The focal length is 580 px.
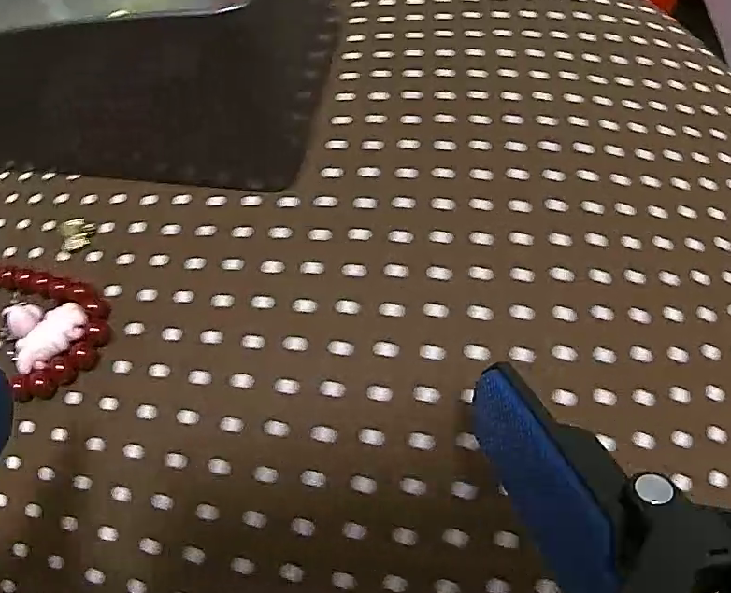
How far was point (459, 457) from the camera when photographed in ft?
0.449

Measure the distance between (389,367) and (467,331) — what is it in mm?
23

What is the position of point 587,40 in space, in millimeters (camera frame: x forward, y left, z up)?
(205, -94, 97)

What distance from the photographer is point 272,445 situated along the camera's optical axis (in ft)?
0.460

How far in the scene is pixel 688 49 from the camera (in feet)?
0.665

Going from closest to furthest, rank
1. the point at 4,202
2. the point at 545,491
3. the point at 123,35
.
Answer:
the point at 545,491
the point at 123,35
the point at 4,202

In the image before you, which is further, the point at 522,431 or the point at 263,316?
the point at 263,316

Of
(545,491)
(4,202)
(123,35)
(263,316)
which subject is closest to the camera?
(545,491)

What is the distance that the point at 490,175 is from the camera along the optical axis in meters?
0.178

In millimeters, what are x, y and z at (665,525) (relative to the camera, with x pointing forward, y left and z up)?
(70, -44, -33)

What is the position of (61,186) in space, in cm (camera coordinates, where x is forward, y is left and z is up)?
(18.7, 11.0, 3.9)

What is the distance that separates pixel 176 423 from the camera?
144 millimetres

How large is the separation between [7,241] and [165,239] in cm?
6.3

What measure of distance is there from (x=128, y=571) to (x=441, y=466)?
80 mm

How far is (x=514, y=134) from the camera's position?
0.185 metres

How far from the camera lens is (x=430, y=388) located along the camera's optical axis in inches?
5.75

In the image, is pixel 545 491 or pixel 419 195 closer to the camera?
pixel 545 491

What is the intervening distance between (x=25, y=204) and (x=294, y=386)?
0.407 feet

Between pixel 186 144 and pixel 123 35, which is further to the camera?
pixel 186 144

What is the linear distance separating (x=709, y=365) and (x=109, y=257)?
184 mm

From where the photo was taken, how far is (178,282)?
16.4cm

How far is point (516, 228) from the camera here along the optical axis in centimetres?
16.8

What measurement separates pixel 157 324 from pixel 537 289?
0.108 meters
